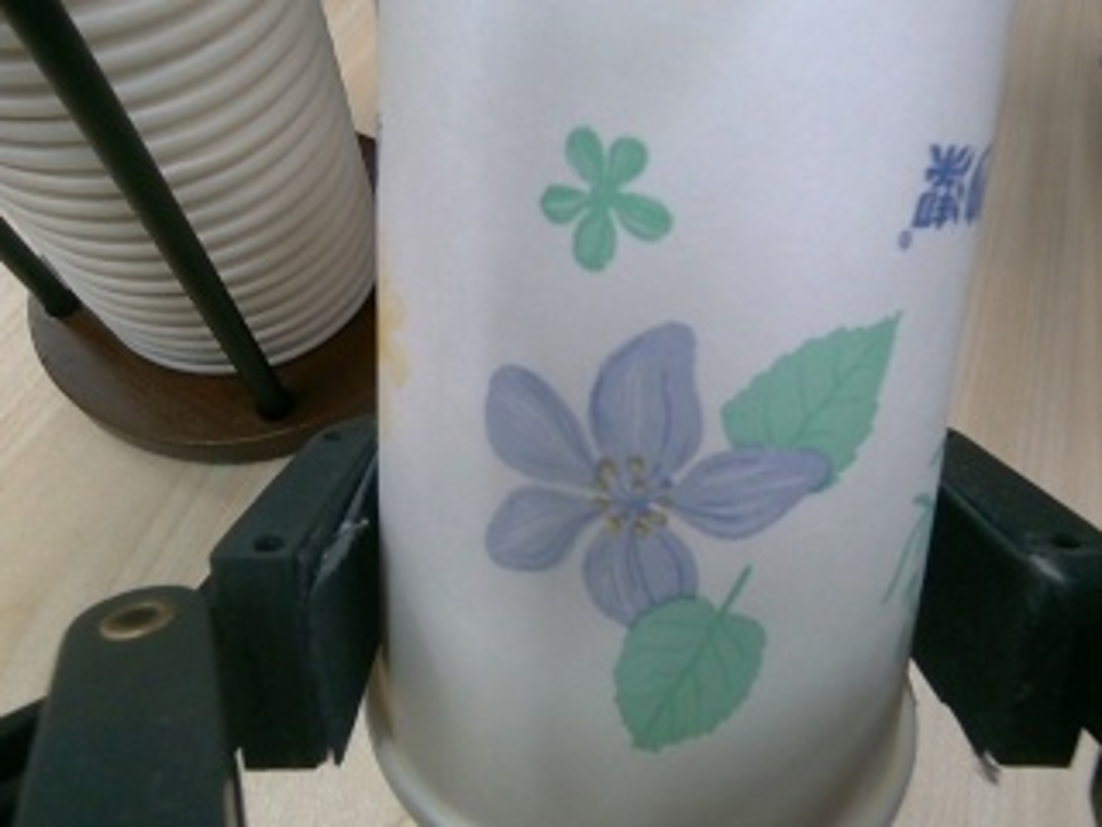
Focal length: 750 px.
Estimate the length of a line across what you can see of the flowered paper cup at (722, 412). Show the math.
True size: about 4.5 cm
Edges: (384, 408), (945, 416)
Apparent size = sqrt((945 - 384)^2 + (416 - 408)^2) = 561 px
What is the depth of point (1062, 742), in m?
0.064
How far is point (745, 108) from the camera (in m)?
0.044
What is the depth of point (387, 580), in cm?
7.0
